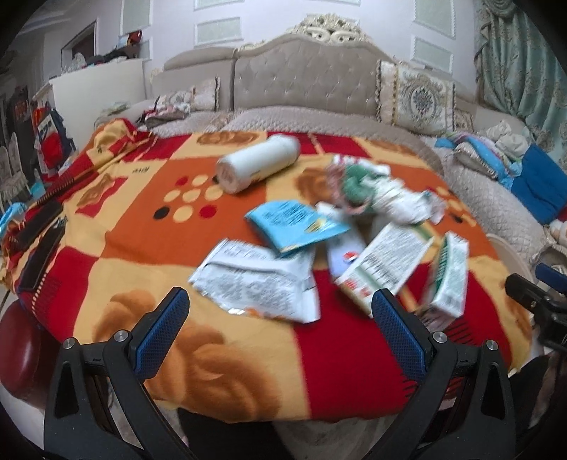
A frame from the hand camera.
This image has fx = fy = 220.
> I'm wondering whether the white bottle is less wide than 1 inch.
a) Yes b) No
b)
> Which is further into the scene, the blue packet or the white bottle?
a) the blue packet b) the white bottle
b)
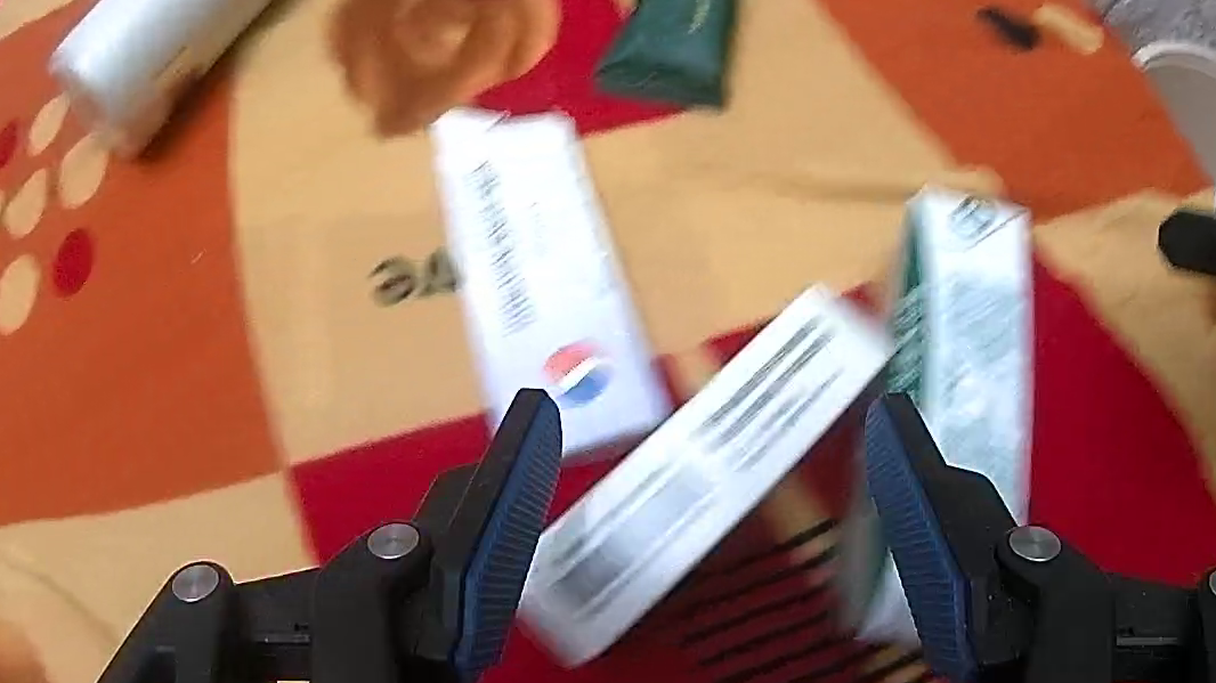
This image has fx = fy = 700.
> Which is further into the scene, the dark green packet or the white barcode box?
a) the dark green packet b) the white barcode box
a)
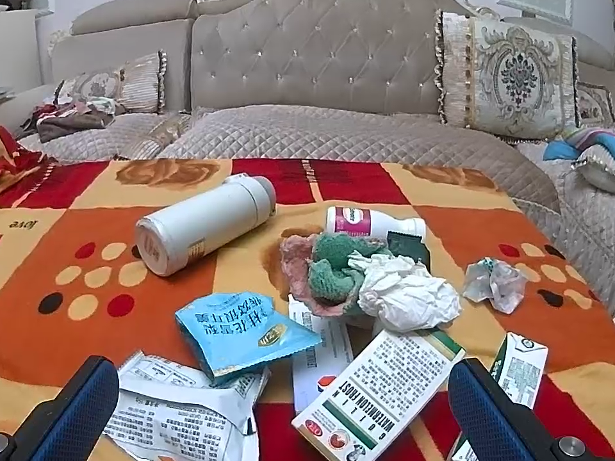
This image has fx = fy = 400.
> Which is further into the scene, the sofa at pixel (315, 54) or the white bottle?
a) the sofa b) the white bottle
a)
